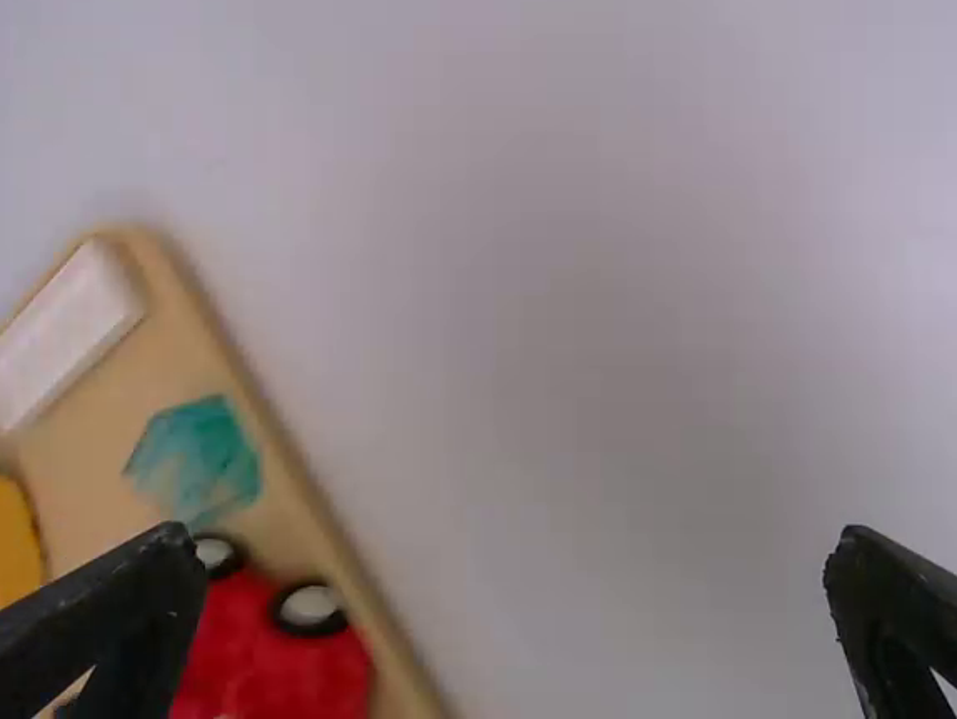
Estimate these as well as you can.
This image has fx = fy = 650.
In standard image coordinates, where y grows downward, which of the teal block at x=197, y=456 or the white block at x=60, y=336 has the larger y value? The teal block.
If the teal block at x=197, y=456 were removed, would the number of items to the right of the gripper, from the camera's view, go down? No.
